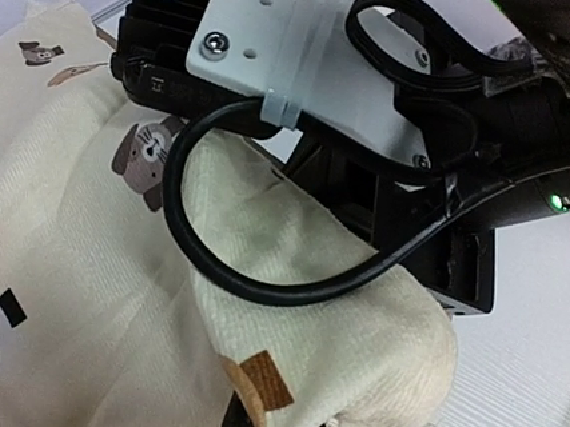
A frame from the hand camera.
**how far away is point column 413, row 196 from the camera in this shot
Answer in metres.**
0.129 metres

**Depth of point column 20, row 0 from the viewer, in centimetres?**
48.6 centimetres

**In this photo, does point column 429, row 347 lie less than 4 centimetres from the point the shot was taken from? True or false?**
false

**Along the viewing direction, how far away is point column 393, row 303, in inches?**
3.6 inches

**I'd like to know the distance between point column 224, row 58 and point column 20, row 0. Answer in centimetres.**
56.3 centimetres

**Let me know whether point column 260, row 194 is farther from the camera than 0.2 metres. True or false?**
false

